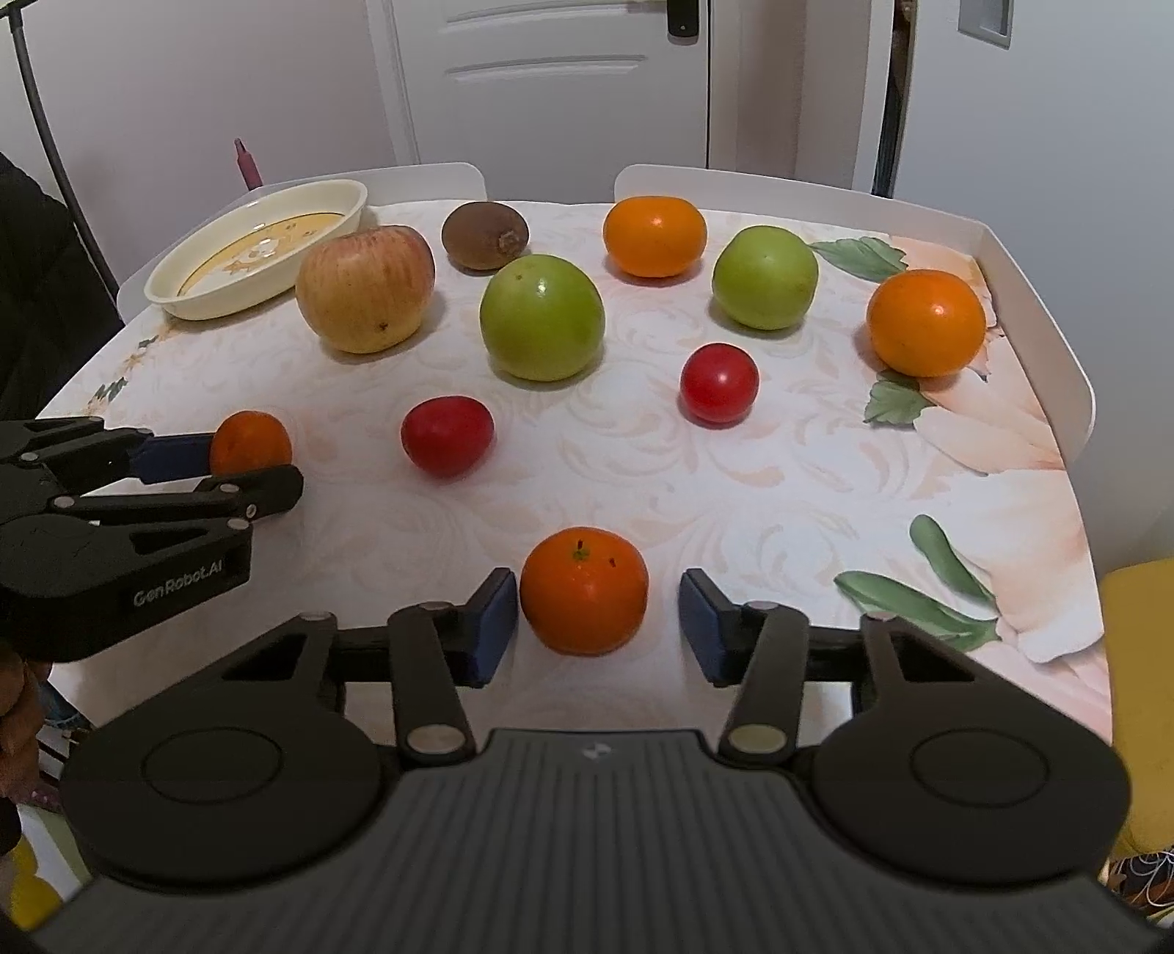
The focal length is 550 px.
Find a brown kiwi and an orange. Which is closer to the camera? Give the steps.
Brown kiwi: at (483, 236), depth ≈ 30.5 cm
Orange: at (585, 581), depth ≈ 14.2 cm
Depths: 14.2 < 30.5
Closer: orange
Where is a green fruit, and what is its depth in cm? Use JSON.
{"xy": [768, 273], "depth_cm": 23.4}
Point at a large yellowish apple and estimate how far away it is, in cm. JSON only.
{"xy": [365, 286], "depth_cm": 23.2}
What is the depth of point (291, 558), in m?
0.18
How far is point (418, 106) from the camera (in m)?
1.16
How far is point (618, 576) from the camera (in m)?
0.14
